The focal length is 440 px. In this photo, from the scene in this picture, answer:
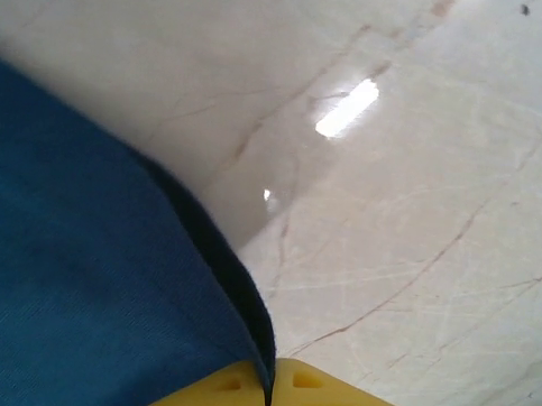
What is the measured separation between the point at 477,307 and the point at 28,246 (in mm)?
132

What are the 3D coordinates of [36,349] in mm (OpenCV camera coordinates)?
(-61, 38, 111)

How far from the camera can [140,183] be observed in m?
0.09

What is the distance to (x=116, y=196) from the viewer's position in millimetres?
94

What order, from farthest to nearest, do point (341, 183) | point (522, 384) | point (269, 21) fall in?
point (522, 384), point (341, 183), point (269, 21)

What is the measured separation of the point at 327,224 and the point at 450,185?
0.03 m

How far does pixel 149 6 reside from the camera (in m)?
0.08

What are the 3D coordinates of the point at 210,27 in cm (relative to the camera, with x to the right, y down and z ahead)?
(-1.2, -3.4, 8.6)

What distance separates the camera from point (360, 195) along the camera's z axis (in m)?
0.11

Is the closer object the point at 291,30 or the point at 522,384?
the point at 291,30

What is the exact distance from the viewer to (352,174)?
0.11m

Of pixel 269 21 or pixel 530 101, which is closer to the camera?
pixel 269 21

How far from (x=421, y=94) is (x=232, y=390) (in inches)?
2.97

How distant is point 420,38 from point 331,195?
40mm

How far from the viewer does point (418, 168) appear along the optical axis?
0.11 meters

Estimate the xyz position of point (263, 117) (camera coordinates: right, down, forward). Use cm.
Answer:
(-0.2, -1.9, 9.6)

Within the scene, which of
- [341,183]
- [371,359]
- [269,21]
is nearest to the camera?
[269,21]

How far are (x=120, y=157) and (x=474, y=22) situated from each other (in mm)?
81

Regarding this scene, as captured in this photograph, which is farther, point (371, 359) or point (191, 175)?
point (371, 359)

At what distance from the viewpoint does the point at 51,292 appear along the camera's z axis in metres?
0.10

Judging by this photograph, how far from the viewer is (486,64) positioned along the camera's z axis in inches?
4.04

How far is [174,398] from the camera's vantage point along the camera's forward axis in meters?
0.07

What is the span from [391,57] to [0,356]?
12.0 centimetres
